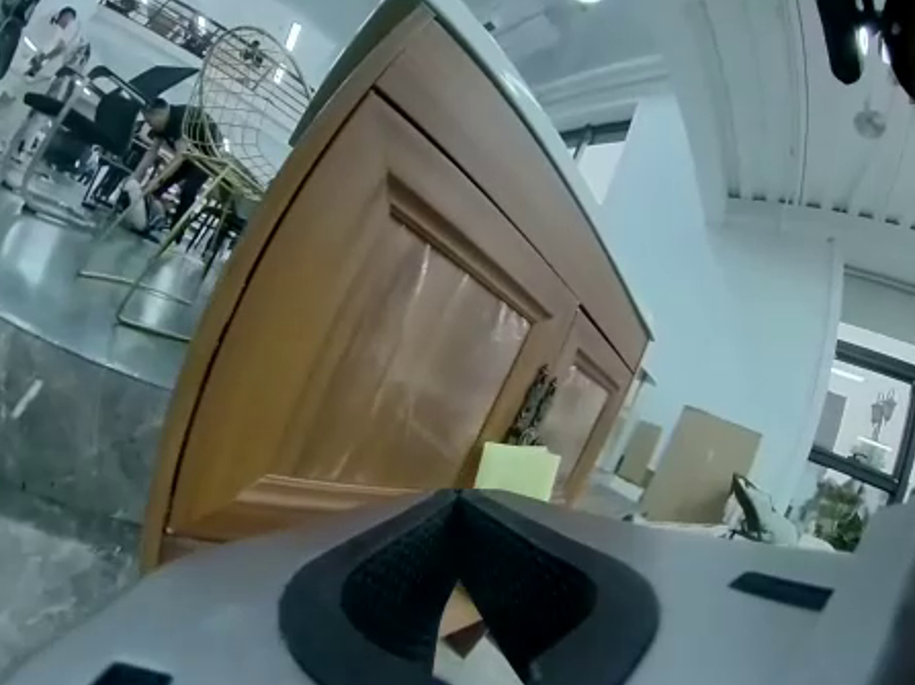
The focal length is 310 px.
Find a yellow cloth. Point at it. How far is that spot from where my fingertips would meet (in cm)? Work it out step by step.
Where the fingertips would meet: at (471, 480), depth ≈ 11.0 cm
Yellow cloth: at (523, 471), depth ≈ 27.2 cm
Ahead = object depth - fingertip depth = 27.2 - 11.0 = 16.2 cm
Right of the fingertips ≈ 5.9 cm
Down from the fingertips ≈ 7.1 cm
Total distance = √(ahead² + right² + down²) = √(16.2² + 5.9² + 7.1²) = 18.6 cm
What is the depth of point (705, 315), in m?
2.057
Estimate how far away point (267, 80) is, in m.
3.908
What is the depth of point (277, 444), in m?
0.161
